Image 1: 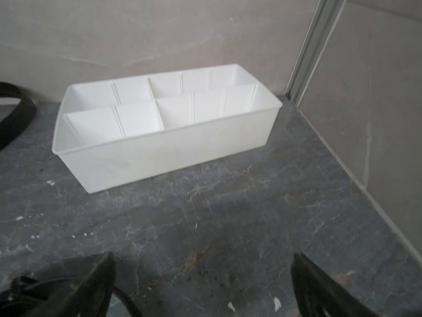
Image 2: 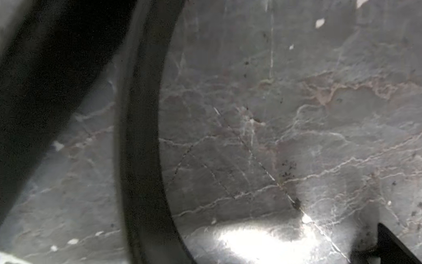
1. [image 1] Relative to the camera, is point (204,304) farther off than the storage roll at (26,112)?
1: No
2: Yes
1
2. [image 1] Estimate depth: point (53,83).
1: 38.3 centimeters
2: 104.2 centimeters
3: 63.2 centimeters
1
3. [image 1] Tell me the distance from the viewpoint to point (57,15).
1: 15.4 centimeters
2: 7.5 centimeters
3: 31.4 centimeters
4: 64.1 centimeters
3
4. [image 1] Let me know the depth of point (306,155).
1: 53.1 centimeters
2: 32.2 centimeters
2
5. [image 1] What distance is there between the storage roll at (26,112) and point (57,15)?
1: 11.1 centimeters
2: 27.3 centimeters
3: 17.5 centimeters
3
